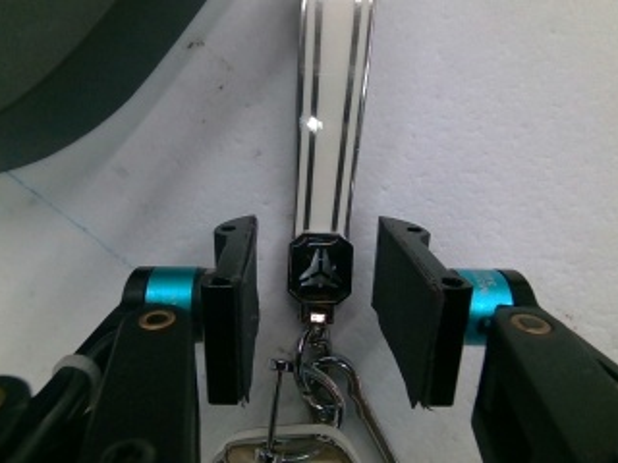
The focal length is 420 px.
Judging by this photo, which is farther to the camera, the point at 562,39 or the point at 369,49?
the point at 562,39

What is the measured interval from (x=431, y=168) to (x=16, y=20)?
0.12 metres

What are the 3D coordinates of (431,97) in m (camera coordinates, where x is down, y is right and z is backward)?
(-0.037, 0.033, -0.118)

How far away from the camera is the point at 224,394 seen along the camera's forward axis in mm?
72

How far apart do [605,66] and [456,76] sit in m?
0.04

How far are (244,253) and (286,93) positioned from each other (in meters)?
0.06

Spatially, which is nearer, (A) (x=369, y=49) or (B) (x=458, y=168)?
(A) (x=369, y=49)

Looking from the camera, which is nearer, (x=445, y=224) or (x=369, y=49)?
(x=369, y=49)

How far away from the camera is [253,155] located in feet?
0.38

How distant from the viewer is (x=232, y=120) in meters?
0.12

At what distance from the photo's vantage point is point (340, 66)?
9.6 centimetres

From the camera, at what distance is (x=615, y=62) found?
12.0 cm

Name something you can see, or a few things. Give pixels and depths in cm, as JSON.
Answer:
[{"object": "black badge", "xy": [317, 269], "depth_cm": 9.4}, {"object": "chrome-edged white strap", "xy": [333, 116], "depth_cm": 9.7}]

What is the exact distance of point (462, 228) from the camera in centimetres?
11.8

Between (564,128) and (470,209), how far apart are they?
34 mm

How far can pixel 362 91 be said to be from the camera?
0.10 m

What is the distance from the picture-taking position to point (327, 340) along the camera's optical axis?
10.5cm

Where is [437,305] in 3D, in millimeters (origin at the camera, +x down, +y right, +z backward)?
(12, 21, -69)
